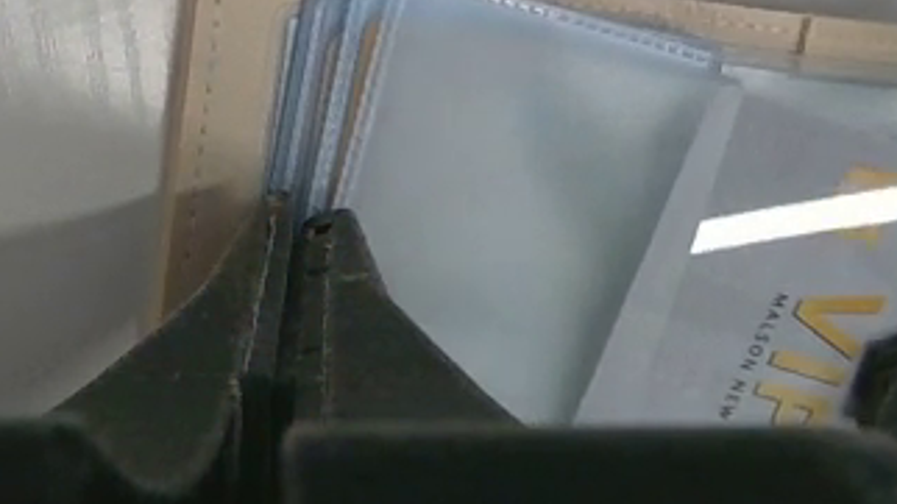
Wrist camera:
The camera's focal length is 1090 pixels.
How far should you strafe to line up with the card holder near (x=525, y=137)?
1: right by 1.2 inches
2: left by 1.2 inches
1
Given the gripper's current pointing direction, how far ahead of the fingertips is the card holder near (x=525, y=137)?
1: 1.2 inches
2: 0.6 inches
2
